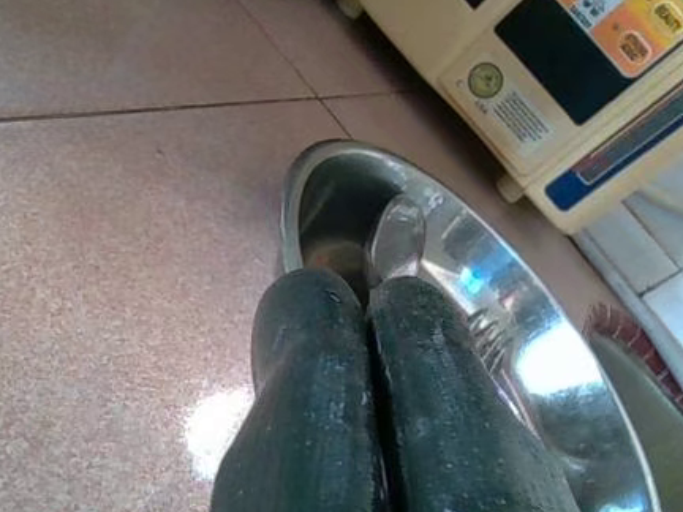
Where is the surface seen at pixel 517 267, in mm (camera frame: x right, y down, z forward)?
(66, 5, 242)

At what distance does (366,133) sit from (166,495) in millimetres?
225

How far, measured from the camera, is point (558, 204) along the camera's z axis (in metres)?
0.368

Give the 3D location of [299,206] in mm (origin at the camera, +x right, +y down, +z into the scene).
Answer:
(-11, -13, 165)

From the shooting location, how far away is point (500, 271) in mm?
242

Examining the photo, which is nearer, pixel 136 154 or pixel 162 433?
pixel 162 433

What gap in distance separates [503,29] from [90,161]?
0.838 feet

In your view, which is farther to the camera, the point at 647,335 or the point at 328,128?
the point at 647,335

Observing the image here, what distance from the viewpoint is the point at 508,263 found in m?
0.241

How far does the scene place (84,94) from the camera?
0.184 meters

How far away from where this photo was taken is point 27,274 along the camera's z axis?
5.26 inches

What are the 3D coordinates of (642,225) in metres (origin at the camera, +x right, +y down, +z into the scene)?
(0.237, -0.024, 0.508)

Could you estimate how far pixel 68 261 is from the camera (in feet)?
0.471

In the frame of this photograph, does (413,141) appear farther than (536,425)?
Yes

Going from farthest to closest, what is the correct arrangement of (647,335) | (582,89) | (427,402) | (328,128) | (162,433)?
(647,335)
(582,89)
(328,128)
(162,433)
(427,402)

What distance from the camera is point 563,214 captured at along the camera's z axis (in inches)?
14.54

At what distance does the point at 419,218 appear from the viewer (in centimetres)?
22.4

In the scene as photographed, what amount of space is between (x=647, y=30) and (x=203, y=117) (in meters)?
0.235

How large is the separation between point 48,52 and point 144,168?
0.045m

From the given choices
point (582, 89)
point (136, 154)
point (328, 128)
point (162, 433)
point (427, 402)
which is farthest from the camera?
point (582, 89)

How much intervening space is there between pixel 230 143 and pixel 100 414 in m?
0.122

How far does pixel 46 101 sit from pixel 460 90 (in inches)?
9.82

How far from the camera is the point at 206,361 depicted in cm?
15.5
